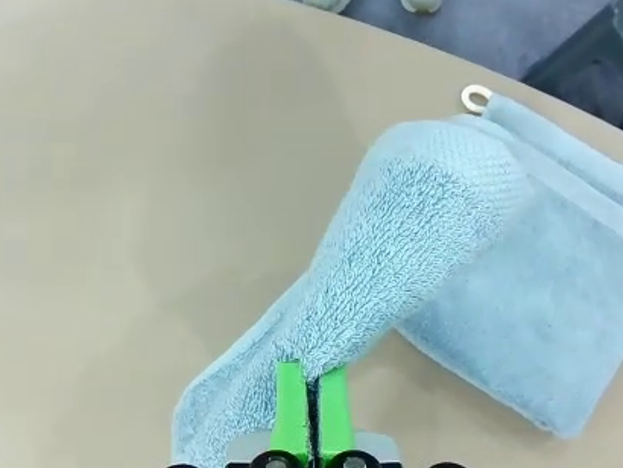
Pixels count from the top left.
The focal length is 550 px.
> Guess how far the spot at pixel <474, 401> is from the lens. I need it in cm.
It's about 36.4 cm away.
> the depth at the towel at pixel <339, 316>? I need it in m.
Depth: 0.149 m.
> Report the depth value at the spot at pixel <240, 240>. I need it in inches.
Roughly 15.2 in.
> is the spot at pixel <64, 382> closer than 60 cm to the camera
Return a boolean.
true
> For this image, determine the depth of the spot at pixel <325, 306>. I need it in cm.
Roughly 15.0 cm.
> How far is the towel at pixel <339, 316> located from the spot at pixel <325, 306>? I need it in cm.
0.5 cm or so.
